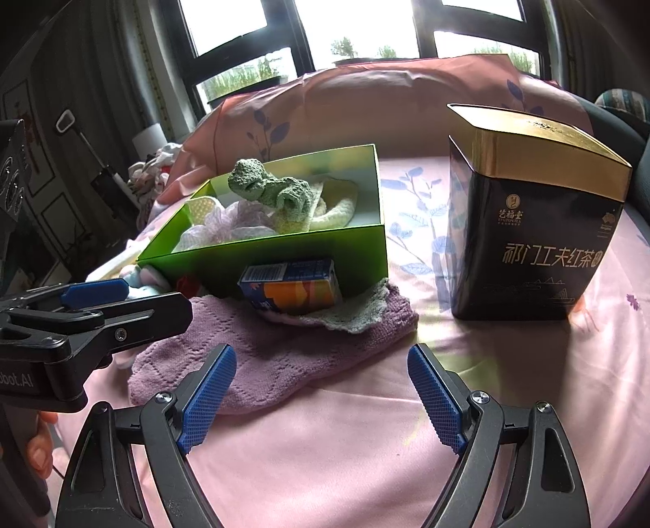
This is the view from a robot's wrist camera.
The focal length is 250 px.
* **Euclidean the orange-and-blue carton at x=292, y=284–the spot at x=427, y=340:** 108 mm.
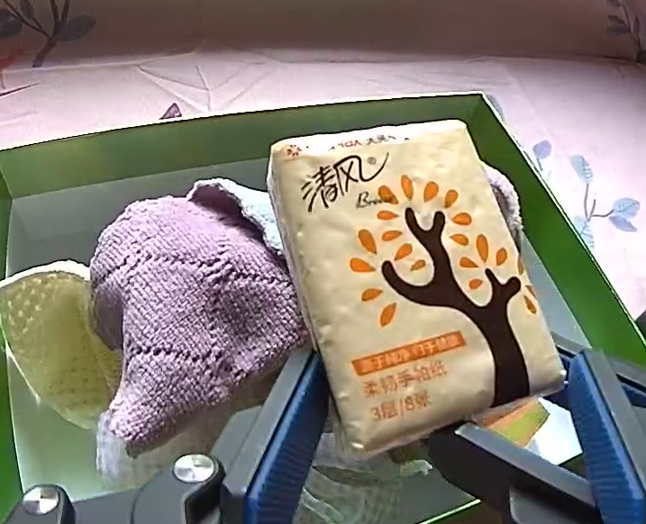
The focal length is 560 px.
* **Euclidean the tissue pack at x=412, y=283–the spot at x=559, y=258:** 178 mm.
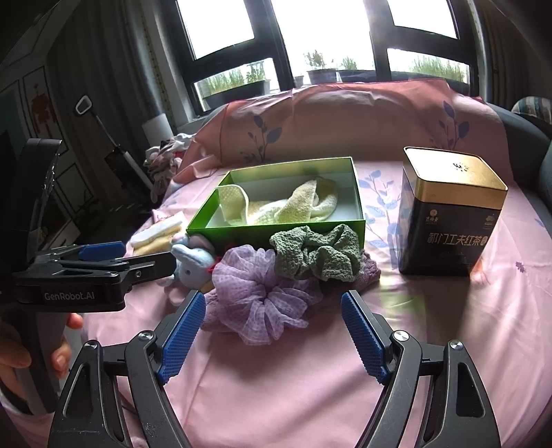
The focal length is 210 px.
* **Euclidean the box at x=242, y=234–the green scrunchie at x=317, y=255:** 123 mm.
